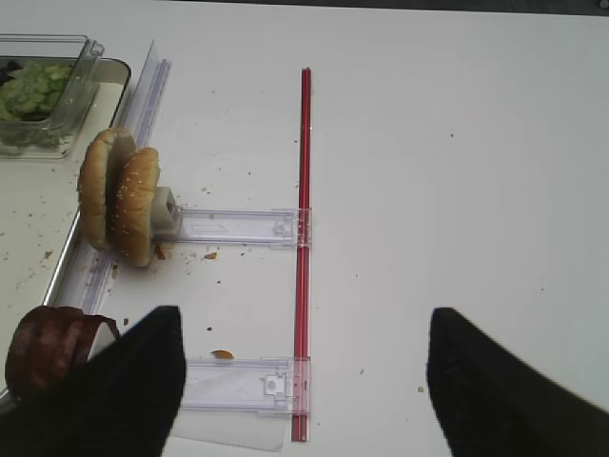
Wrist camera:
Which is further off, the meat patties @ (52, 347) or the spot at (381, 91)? the spot at (381, 91)
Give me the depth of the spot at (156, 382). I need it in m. roughly 0.100 metres
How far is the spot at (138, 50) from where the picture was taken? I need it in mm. roughly 557 millimetres
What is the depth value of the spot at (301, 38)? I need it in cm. roughly 58.6 centimetres
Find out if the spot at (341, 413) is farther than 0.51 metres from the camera no
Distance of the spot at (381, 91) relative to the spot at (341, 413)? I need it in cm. roughly 35.1 centimetres
